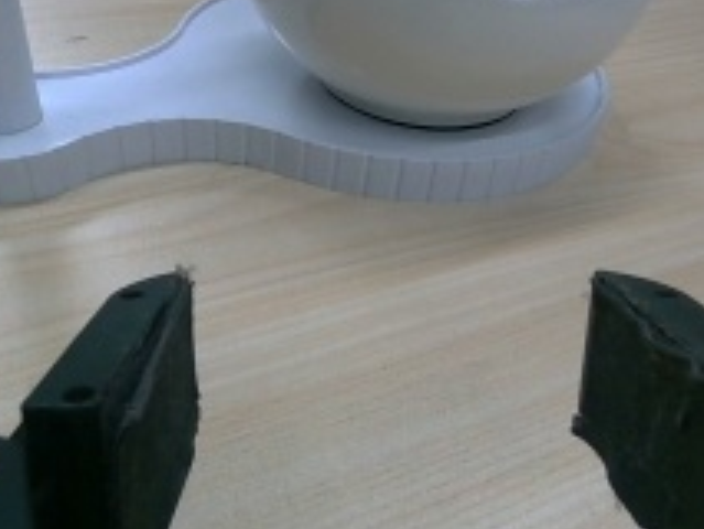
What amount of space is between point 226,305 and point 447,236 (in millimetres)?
72

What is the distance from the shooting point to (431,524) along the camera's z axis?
0.141 metres

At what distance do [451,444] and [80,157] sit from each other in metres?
0.137

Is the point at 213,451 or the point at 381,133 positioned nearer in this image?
the point at 213,451

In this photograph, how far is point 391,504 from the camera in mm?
143

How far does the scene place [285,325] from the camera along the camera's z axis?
0.586ft

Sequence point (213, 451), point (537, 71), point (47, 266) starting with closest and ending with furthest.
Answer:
1. point (213, 451)
2. point (47, 266)
3. point (537, 71)

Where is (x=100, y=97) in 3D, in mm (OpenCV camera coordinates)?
(-82, -54, 232)

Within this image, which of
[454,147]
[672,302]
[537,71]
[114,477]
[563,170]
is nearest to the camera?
[114,477]

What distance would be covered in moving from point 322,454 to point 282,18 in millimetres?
130

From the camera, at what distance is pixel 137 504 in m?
0.074

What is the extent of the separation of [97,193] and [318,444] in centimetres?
11.0

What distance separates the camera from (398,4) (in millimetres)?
187

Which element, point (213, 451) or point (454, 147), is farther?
point (454, 147)

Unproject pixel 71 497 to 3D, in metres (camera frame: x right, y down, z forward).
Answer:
(-0.027, 0.023, 0.068)

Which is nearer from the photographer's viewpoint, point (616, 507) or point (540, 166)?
point (616, 507)

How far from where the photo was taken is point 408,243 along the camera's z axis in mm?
211

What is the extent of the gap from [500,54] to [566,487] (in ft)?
0.373

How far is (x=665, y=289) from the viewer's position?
94 mm

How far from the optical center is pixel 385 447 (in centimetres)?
15.4

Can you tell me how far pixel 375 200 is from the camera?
0.745ft

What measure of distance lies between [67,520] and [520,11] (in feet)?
0.538

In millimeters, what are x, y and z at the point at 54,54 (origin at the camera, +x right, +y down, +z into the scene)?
(-118, -83, 281)
